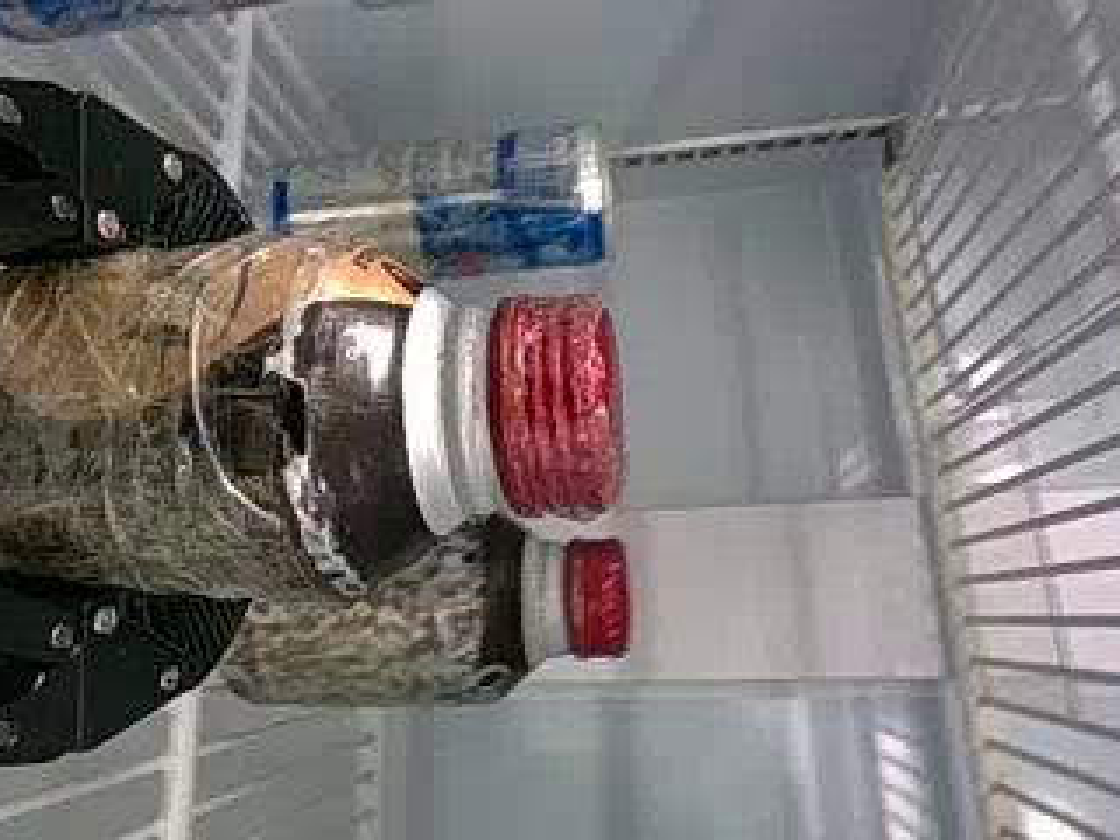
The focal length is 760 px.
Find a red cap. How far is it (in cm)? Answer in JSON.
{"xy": [551, 341], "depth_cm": 12.0}
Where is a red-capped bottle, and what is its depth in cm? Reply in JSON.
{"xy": [512, 600], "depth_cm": 22.5}
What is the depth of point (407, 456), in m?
0.120
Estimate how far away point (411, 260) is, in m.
0.287
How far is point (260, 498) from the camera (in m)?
0.118
